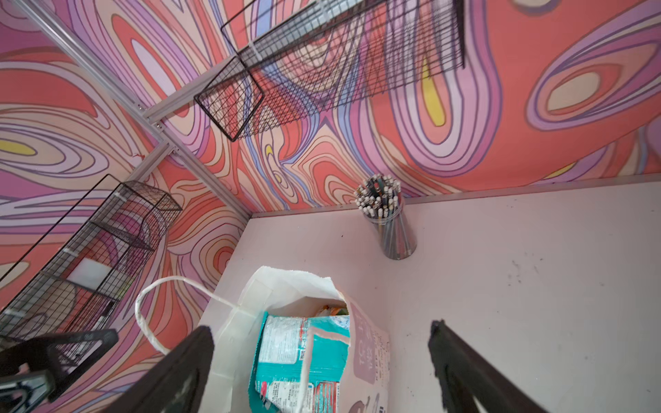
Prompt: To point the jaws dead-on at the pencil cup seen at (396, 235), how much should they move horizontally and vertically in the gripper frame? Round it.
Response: Right: 17 centimeters; down: 19 centimeters

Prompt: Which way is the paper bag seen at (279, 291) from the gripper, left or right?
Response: Left

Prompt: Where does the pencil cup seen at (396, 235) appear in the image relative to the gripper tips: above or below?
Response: Above

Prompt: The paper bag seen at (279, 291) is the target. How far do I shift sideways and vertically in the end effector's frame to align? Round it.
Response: Left: 6 centimeters; down: 19 centimeters

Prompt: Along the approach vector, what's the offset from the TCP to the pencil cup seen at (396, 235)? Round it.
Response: 34 centimeters

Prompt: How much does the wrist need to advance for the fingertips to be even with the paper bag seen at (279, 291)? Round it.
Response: 21 centimeters

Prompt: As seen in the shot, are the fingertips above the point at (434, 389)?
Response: Yes

